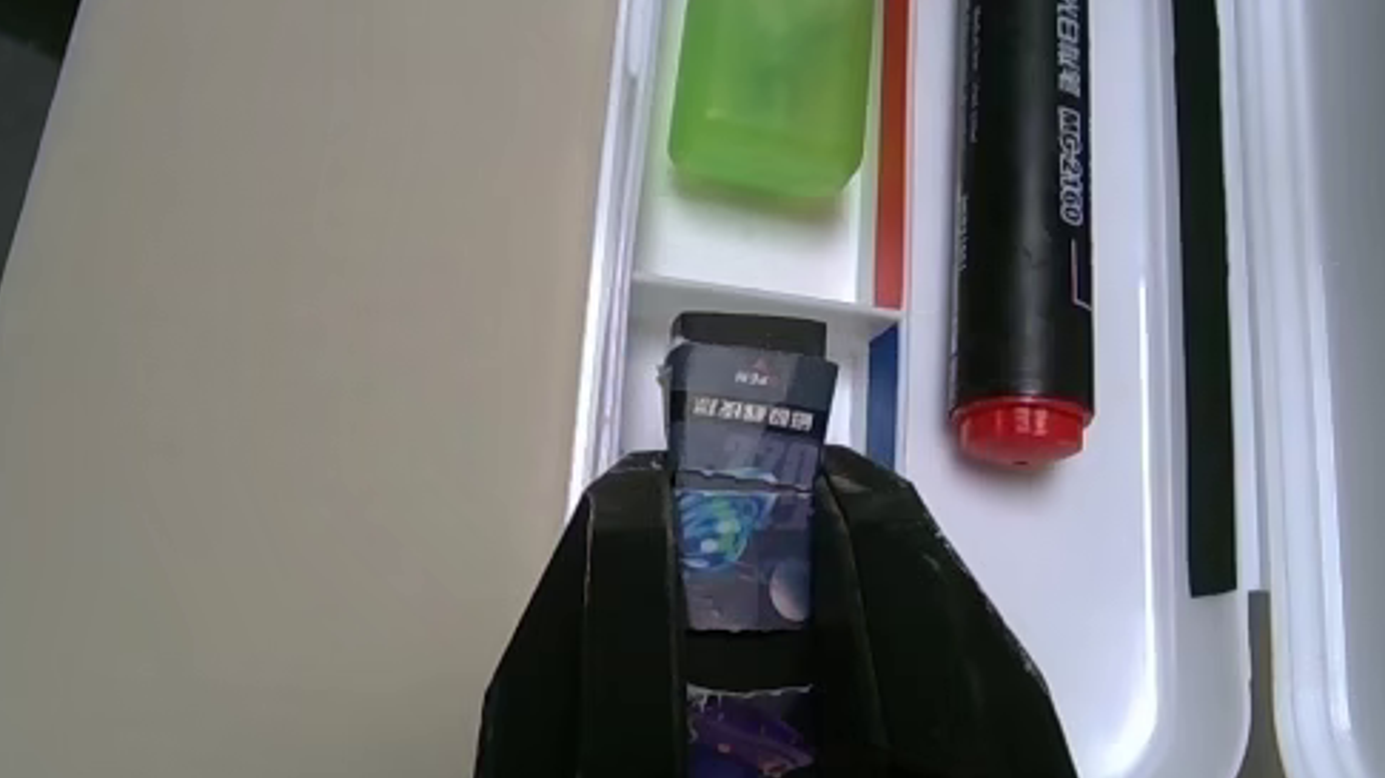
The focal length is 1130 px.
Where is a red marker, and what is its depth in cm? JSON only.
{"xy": [1024, 403], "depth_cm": 14.7}
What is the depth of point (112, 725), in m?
0.134
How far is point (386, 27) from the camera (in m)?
0.161
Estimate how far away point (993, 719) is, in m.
0.082
